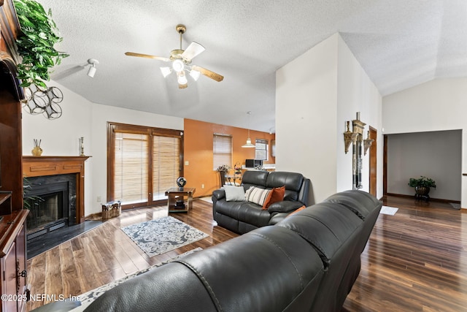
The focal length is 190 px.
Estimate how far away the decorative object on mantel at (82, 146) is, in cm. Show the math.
Endpoints: (81, 136), (82, 156)
True size ≈ 39.0 cm
Size in the image = √((82 - 81)² + (156 - 136)²) = 20 px
Distance = focal length · true size / size in the image = 190 · 39.0 / 20 = 370.5 cm
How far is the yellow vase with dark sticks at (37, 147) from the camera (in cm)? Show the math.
Endpoints: (38, 139), (36, 156)
True size ≈ 27.3 cm
Size in the image = √((38 - 36)² + (156 - 139)²) = 17 px
Distance = focal length · true size / size in the image = 190 · 27.3 / 17 = 305.1 cm
